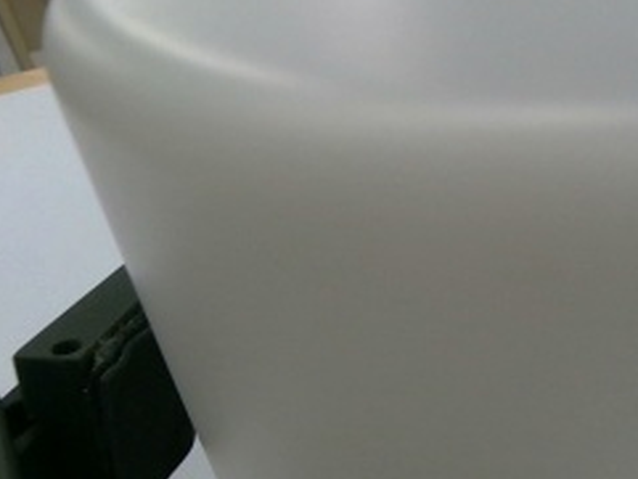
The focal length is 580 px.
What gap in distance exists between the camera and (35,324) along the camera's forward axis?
202mm

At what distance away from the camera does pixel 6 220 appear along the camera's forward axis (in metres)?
0.253

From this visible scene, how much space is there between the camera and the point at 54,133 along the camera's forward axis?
31.1 cm

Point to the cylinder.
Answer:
(544, 236)

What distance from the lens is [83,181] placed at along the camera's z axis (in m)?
0.270

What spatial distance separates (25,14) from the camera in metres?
1.467

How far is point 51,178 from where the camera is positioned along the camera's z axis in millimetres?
276

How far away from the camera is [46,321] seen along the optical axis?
0.664 ft

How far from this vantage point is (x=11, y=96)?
1.165 ft
